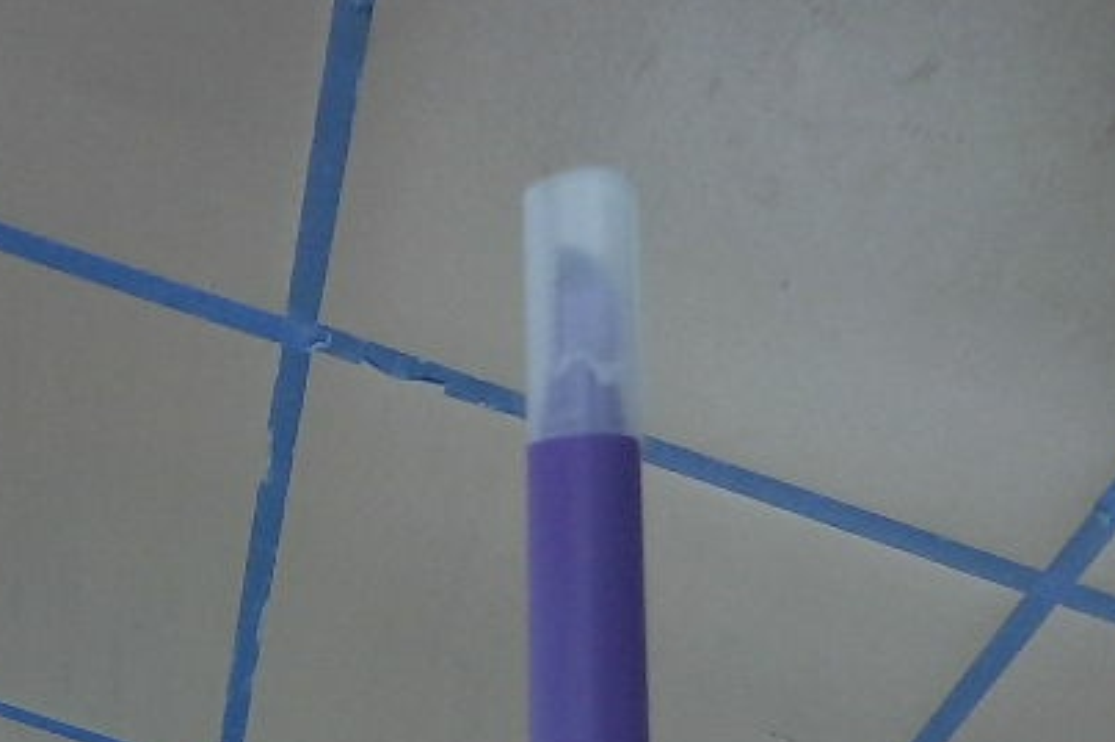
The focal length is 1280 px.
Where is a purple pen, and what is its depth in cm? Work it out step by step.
Pixel: (583, 462)
Endpoints: (530, 676), (643, 673)
Span in pixels = √((643 − 530)² + (676 − 673)²) = 113 px
Physical span ≈ 1.5 cm
Depth = focal length × physical span ÷ span in pixels = 1280 × 1.5 ÷ 113 = 17.0 cm
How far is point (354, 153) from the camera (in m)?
0.342
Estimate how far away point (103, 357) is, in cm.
40.6
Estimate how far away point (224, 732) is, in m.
0.521
